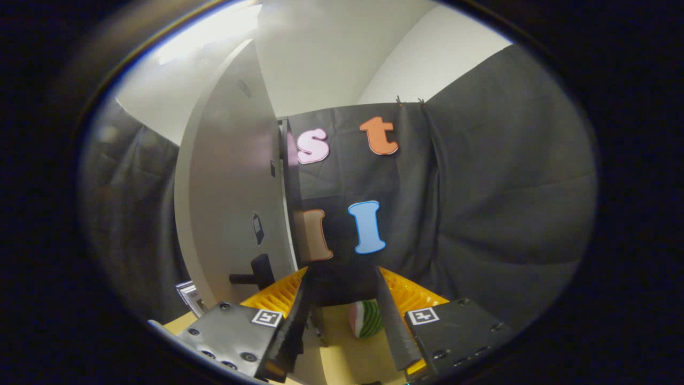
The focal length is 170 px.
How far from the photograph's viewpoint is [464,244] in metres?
0.633

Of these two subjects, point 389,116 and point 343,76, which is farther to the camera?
point 343,76

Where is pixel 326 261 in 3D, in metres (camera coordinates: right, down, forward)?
(-0.109, 0.381, 0.886)

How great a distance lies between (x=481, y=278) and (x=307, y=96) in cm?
257.6

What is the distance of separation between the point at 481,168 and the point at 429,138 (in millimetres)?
376

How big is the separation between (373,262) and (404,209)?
1.155ft

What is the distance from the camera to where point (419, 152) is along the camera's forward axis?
82.4cm

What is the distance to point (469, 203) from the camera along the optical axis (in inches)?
24.46

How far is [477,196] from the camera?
22.74 inches

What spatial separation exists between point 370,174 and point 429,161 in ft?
1.055

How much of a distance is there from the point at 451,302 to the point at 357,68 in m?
2.172

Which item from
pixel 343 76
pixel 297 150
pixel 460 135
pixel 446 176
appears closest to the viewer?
pixel 460 135

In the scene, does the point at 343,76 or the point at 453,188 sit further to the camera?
the point at 343,76

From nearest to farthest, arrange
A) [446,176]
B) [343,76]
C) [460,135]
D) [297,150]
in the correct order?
[460,135]
[446,176]
[297,150]
[343,76]

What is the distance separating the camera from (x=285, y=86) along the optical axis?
1.566 meters

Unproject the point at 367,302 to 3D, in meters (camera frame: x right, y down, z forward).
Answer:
(0.094, 0.532, 0.658)

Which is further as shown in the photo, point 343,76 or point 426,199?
point 343,76

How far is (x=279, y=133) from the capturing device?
430mm

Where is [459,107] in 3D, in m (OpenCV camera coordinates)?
(0.537, -0.501, 0.591)

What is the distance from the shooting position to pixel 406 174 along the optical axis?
0.840 m

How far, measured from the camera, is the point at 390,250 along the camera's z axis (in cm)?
83.8

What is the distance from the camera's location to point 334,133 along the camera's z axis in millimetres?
917

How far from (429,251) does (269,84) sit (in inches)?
92.73
